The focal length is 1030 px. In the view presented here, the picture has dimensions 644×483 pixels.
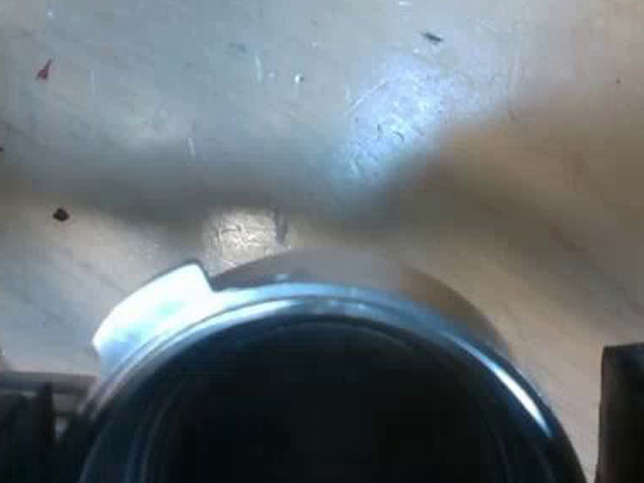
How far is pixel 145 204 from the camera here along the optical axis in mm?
258

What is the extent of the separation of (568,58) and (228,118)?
3.15 inches

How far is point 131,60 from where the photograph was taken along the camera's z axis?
252 millimetres

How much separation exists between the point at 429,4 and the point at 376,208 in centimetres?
4.8

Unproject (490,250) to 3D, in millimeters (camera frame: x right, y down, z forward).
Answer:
(39, 2, 240)

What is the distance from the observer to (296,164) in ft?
0.810

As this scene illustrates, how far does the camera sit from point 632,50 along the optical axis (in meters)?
0.225

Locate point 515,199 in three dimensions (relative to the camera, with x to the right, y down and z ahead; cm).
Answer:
(4.4, -0.9, 23.6)

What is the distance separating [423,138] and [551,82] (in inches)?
1.21

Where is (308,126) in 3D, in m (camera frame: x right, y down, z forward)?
(-0.003, -0.027, 0.245)

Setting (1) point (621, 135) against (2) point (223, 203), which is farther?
(2) point (223, 203)

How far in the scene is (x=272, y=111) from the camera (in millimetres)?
246

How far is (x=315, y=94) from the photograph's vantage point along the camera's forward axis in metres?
0.243

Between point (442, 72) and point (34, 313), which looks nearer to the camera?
point (442, 72)

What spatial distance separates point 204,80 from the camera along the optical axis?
249 mm

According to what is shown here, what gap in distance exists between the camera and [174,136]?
0.830 ft

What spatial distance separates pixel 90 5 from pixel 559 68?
11.3 cm

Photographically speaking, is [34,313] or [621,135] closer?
[621,135]

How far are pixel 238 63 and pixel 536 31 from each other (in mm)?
69

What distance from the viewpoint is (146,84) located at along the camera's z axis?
0.252m

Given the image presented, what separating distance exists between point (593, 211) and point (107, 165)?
4.63 inches
